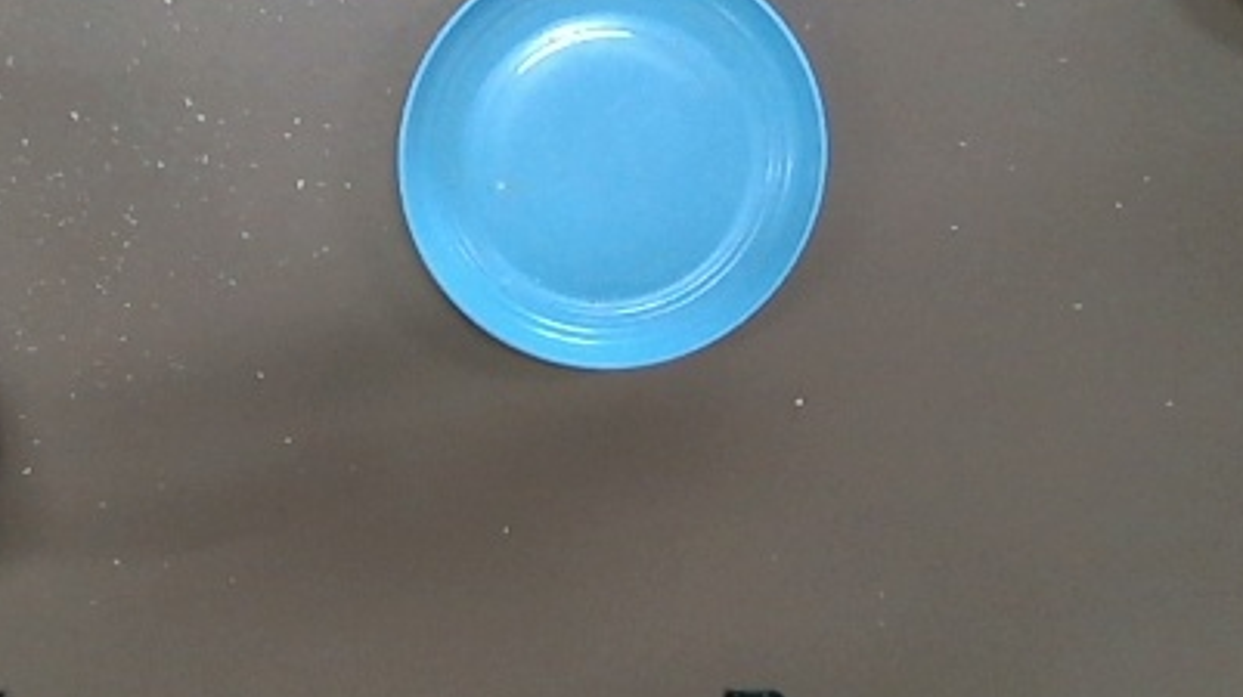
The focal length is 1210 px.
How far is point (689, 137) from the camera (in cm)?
56.6
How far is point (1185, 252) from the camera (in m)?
0.592
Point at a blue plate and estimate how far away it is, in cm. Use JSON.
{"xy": [612, 156], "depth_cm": 56.9}
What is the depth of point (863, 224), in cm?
58.6
